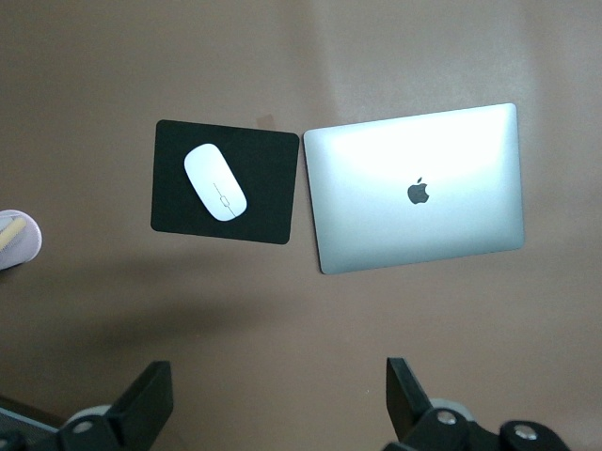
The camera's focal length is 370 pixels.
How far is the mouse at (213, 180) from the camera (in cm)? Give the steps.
Real size: about 11.3 cm
Opposite edges: (195, 147), (234, 218)
Size in the image = sqrt((234 - 195)^2 + (218 - 147)^2) = 81 px
Depth = focal length * real size / size in the image = 370 * 11.3 / 81 = 51.6 cm
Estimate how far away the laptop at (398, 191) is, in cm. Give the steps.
Real size: about 30.2 cm
Opposite edges: (312, 203), (519, 175)
Size in the image = sqrt((519 - 312)^2 + (203 - 175)^2) = 209 px
Depth = focal length * real size / size in the image = 370 * 30.2 / 209 = 53.5 cm
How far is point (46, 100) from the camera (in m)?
0.514
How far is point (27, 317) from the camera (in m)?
0.556
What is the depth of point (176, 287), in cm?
55.0
